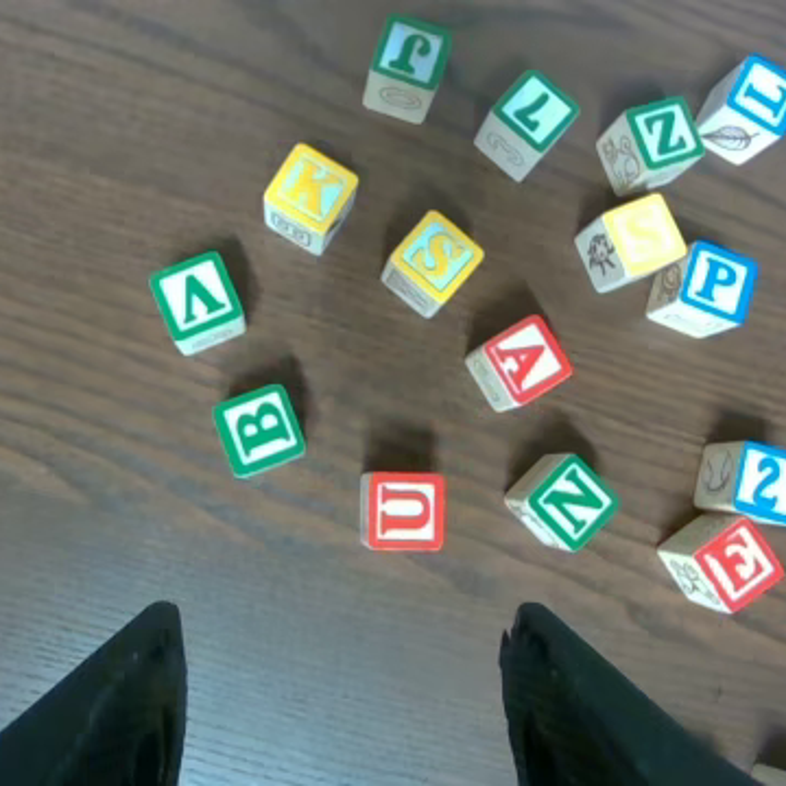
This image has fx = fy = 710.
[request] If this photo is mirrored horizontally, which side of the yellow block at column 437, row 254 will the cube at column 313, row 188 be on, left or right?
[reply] right
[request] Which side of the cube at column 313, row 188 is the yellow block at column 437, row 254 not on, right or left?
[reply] left
